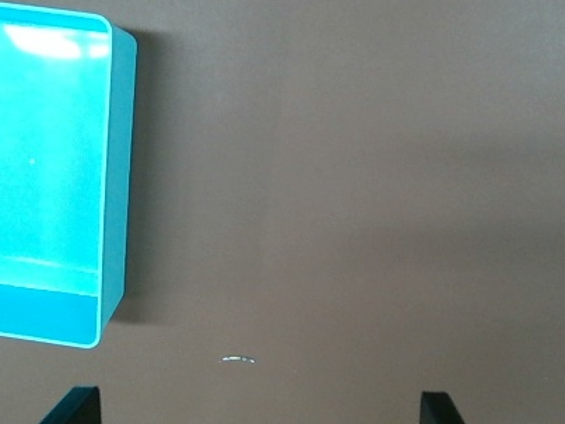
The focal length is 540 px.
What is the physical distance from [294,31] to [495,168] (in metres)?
0.263

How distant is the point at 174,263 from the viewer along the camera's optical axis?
63.1cm

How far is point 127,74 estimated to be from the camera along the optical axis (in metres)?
0.549

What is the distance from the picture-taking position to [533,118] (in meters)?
0.572

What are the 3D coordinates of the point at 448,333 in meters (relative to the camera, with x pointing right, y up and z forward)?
(0.196, -0.144, 0.635)

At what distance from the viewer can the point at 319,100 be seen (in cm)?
57.9

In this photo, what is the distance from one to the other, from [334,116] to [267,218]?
13.5 centimetres

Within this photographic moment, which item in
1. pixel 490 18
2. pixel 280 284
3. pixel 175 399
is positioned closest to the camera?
pixel 490 18

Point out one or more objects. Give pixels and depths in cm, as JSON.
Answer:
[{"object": "bin", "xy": [116, 177], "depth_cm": 55.5}]

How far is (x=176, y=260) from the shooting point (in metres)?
0.629

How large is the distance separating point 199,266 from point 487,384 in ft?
1.231

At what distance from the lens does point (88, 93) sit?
0.589m

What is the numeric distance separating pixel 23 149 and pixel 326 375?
438mm

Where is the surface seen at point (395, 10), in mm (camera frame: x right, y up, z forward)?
(116, 207, 554)

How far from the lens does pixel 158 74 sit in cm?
58.1

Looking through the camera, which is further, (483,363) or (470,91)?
(483,363)

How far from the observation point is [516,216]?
0.598 metres

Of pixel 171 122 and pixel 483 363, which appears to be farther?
pixel 483 363
